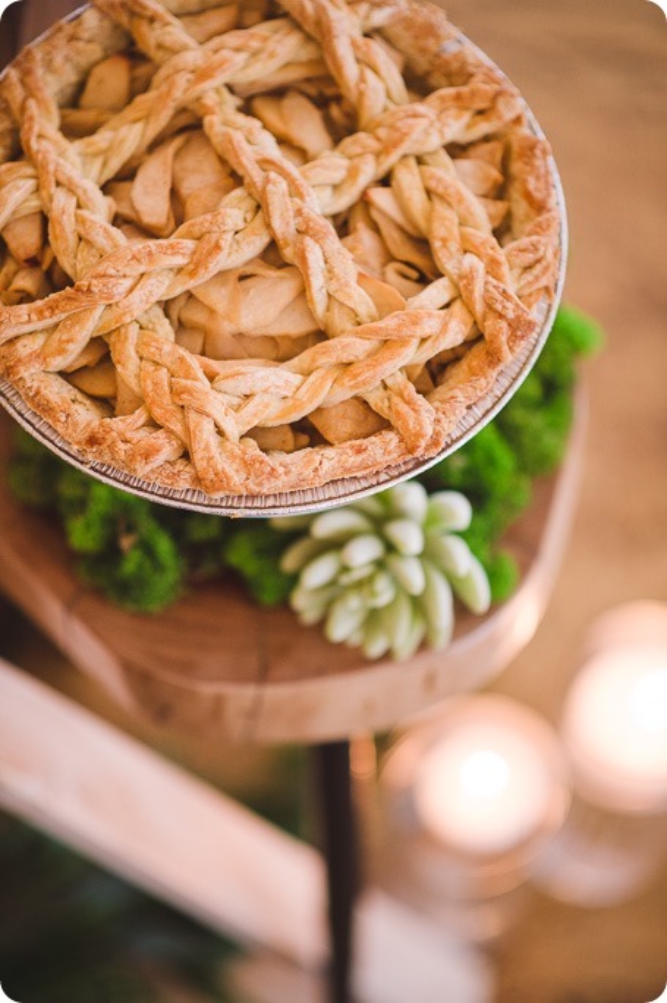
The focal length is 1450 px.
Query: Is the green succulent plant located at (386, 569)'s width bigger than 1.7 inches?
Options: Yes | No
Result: Yes
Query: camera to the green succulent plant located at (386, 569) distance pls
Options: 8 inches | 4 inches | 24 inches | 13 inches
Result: 24 inches
